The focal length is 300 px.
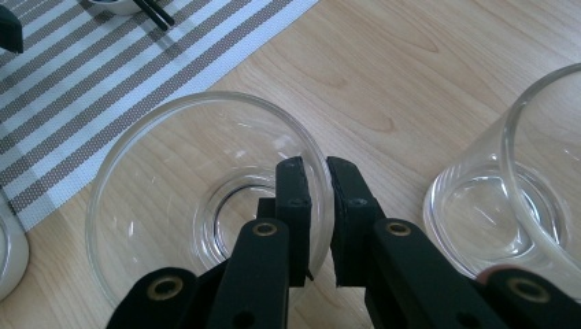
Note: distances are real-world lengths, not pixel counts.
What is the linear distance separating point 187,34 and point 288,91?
0.09 meters

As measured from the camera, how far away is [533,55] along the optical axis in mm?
187

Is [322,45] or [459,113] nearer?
[459,113]

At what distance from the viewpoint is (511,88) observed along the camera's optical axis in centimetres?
18.1

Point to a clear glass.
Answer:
(206,199)

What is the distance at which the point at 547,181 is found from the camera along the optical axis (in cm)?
16.0

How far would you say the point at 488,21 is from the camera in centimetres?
19.8

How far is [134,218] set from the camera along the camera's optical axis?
164 millimetres

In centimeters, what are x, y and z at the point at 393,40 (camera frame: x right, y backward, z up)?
(7.1, -19.9, 8.4)

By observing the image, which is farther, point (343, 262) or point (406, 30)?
point (406, 30)

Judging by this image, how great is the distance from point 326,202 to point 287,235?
25 millimetres

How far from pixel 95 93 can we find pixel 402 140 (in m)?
0.21

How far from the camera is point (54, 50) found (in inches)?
8.70

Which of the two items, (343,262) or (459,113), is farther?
(459,113)

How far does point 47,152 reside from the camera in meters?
0.19

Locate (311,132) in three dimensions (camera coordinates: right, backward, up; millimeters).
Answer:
(14, -183, 20)

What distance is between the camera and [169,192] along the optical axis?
169mm

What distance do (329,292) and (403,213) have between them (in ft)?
0.19
